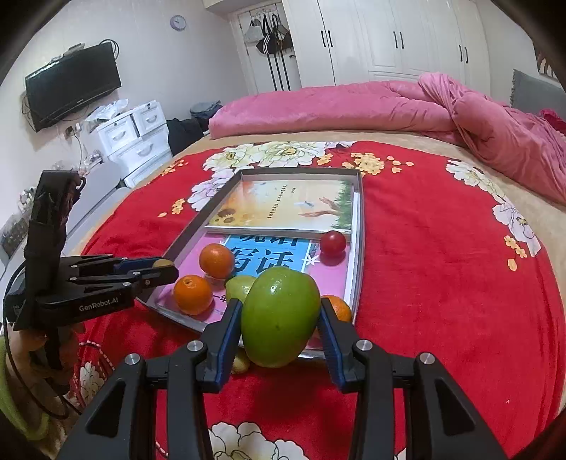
Edge to edge, the big green apple at x=279, y=320 spans 3.6 cm.
